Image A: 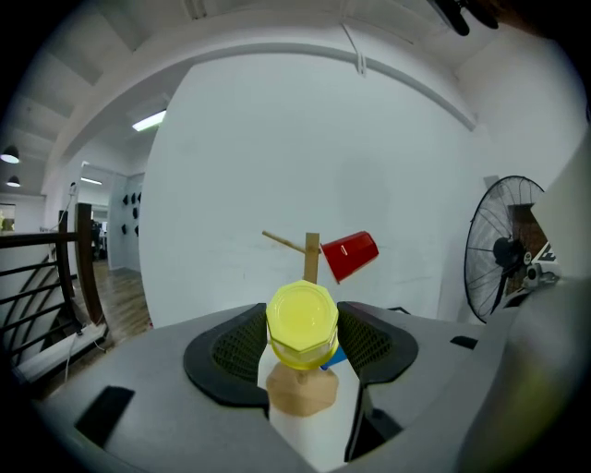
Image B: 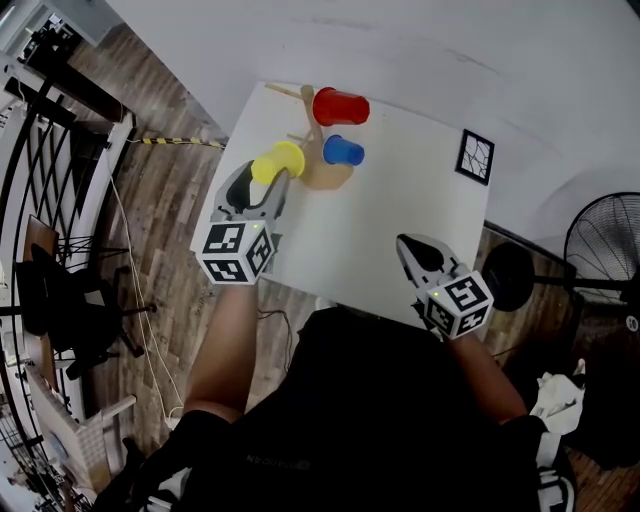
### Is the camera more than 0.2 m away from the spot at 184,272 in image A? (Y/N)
Y

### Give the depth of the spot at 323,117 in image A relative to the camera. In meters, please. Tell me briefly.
It's 0.471 m away.

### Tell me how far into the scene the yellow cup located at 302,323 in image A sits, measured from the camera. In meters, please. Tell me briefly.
Looks like 0.080 m.

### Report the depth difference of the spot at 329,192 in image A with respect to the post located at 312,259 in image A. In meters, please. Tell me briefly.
My estimate is 0.277 m.

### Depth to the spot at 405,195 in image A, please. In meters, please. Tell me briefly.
I'd estimate 0.506 m.

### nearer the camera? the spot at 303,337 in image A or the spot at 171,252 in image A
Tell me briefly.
The spot at 303,337 in image A, it seems.

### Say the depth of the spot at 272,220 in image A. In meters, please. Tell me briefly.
Roughly 0.471 m from the viewpoint.

